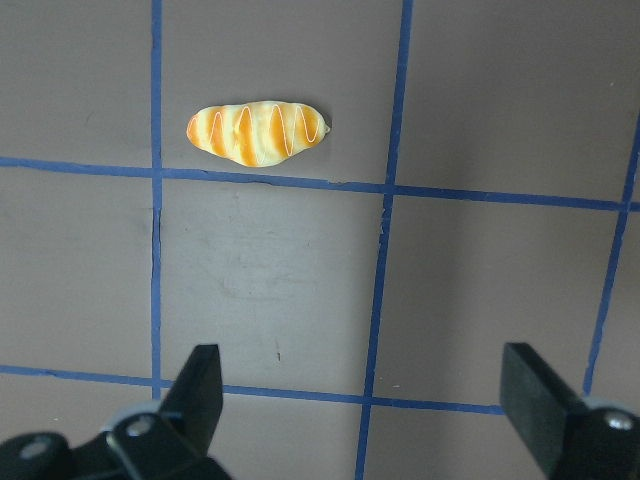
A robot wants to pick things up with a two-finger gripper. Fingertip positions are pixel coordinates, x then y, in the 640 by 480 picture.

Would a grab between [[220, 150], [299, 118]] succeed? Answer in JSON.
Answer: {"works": false, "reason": "too_narrow"}

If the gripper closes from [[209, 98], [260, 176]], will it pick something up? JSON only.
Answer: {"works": true}

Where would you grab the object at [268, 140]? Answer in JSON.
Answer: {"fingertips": [[252, 92], [264, 176]]}

